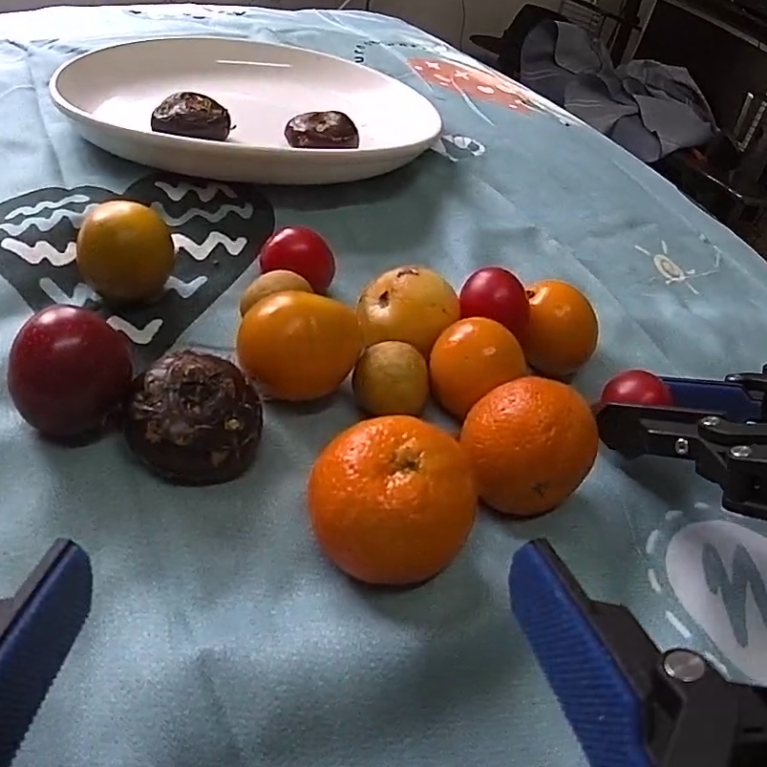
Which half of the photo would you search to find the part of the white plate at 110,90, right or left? Left.
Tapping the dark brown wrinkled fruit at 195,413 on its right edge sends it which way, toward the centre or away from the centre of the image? Away from the centre.
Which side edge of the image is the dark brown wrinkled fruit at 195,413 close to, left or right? Left.
